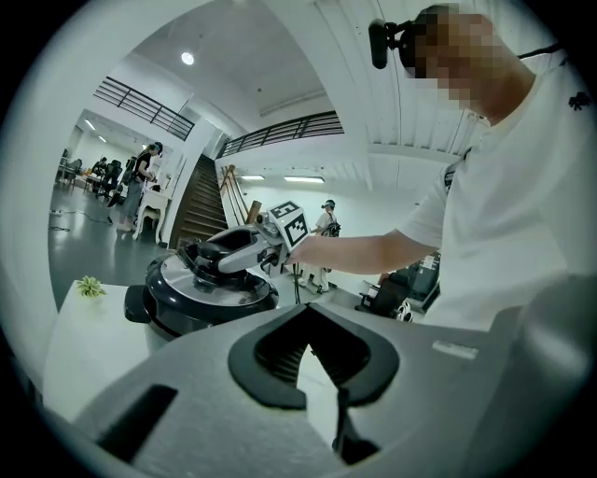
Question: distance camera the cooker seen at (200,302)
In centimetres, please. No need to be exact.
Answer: 14 cm.

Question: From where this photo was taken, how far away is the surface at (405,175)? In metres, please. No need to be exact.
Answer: 2.24 m.

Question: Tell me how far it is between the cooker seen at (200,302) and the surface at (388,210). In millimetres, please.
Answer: 3366 mm.

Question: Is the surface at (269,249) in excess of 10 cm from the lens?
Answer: Yes.

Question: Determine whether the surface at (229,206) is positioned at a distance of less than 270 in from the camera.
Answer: Yes.

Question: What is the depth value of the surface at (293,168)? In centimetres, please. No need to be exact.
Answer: 367 cm.

